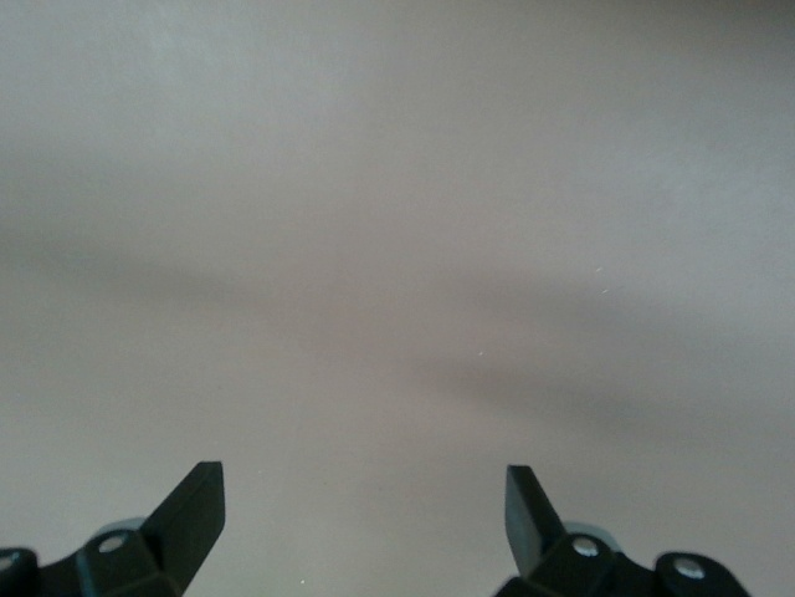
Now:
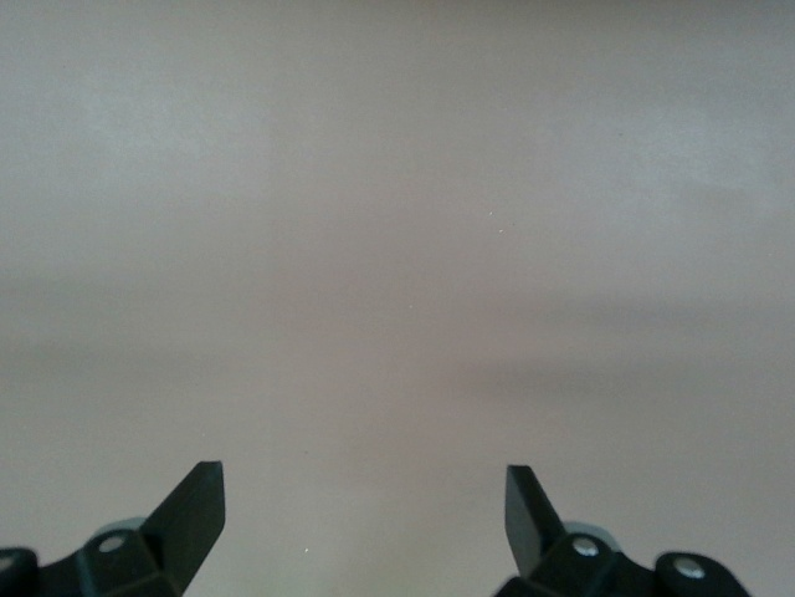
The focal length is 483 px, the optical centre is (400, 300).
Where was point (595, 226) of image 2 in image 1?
[719, 307]
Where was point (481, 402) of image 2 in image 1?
[537, 472]
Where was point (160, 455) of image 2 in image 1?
[166, 457]
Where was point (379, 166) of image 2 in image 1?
[488, 186]
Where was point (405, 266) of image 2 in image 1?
[490, 308]
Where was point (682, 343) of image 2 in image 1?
[780, 454]
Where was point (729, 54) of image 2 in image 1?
out of view
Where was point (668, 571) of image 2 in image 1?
on the gripper
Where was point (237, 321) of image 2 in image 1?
[283, 330]
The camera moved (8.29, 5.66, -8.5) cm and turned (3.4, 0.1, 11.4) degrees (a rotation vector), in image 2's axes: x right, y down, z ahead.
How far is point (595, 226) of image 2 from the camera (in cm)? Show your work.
Same point in image 1: (719, 307)
Lens distortion: small
With the camera's turn undone = (719, 307) rotated by (-3.4, -0.1, -11.4) degrees = (715, 272)
Parallax in x = 715 − 595 = 120 px
Pixels from centre = 715 − 400 = 315 px
Depth = (focal length × move right − pixels from centre × move ahead) / parallax = (483 × 8.29 − 315 × (-8.5)) / 120 = (4004.07 − (-2677.5)) / 120 = 6681.57 / 120 = 55.7 cm
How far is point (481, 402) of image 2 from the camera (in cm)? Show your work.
Same point in image 1: (537, 472)
Lens distortion: small
With the camera's turn undone = (537, 472) rotated by (-3.4, -0.1, -11.4) degrees = (574, 473)
Parallax in x = 574 − 481 = 93 px
Pixels from centre = 574 − 400 = 174 px
Depth = (focal length × move right − pixels from centre × move ahead) / parallax = (483 × 8.29 − 174 × (-8.5)) / 93 = (4004.07 − (-1479)) / 93 = 5483.07 / 93 = 59.0 cm
